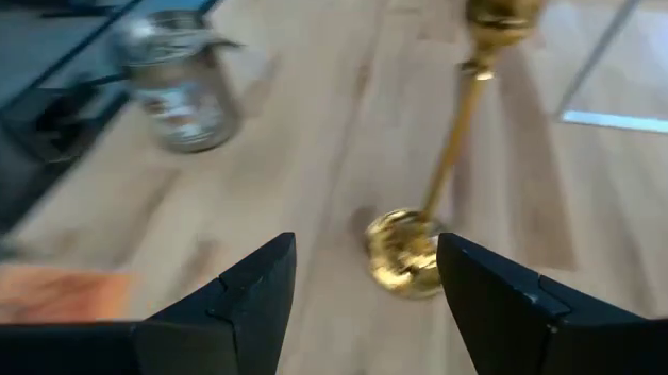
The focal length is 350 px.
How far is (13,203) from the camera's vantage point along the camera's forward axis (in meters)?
0.28

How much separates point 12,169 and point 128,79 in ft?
0.43

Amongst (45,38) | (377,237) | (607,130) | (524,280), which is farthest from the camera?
(45,38)

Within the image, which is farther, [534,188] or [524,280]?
[534,188]

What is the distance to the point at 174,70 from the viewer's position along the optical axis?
0.24 m

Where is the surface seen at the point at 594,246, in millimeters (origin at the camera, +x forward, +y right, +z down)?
(241, 187, 43)

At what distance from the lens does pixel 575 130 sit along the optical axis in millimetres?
311

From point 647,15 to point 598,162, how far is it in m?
0.30

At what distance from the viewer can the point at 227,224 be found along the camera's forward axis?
26.0 centimetres

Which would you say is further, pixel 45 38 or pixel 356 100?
pixel 45 38

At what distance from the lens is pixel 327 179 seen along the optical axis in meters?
0.28

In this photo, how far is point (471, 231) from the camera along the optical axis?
0.824ft

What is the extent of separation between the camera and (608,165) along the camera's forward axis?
0.28 metres

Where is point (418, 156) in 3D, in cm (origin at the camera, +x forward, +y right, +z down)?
(29.6, 7.3, -2.7)

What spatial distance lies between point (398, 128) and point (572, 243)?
6.54 inches

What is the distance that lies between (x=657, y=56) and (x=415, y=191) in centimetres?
35.2

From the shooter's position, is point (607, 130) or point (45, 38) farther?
point (45, 38)

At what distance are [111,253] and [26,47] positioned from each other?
7.666 ft

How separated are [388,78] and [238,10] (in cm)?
24.0

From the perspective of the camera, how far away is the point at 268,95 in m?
0.35

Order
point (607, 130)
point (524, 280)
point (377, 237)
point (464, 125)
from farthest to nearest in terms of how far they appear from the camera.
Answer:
point (607, 130) > point (377, 237) > point (464, 125) > point (524, 280)

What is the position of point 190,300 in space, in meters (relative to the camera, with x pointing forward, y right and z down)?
(0.064, -0.026, 0.021)

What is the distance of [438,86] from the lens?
353mm
